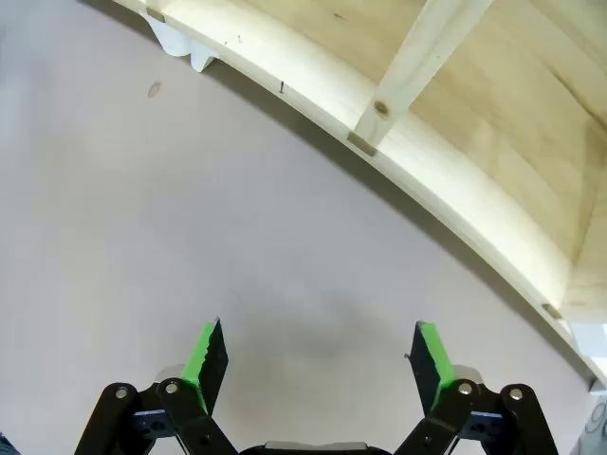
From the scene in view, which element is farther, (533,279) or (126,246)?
(126,246)

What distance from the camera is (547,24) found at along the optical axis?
0.614 feet

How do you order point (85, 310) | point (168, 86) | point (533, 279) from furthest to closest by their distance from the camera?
point (168, 86), point (85, 310), point (533, 279)

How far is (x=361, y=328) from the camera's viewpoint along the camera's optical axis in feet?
0.84

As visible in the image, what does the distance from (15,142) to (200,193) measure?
21.2cm

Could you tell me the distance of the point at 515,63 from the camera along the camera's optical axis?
0.753 ft

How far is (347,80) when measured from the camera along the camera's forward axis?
0.674 feet

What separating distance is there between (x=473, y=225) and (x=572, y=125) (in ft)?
0.53

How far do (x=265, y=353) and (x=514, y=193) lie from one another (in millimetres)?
215

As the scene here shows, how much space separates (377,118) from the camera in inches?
6.86

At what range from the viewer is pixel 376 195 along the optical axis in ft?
0.90

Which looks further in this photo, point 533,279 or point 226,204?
point 226,204

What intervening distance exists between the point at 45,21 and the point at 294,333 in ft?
1.47

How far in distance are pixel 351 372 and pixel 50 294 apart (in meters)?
0.26

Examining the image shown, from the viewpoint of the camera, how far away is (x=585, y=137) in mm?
229

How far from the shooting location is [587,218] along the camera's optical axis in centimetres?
21.7

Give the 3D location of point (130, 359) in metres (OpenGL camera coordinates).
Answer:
(-0.134, -0.096, -0.230)

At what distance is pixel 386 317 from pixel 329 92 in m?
0.17

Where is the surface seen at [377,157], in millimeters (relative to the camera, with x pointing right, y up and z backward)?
(47, 49, -211)

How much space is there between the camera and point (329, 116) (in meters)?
0.20

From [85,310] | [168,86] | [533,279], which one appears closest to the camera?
[533,279]

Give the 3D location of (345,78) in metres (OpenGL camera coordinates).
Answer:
(0.027, 0.102, -0.206)

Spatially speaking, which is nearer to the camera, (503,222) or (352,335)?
(503,222)
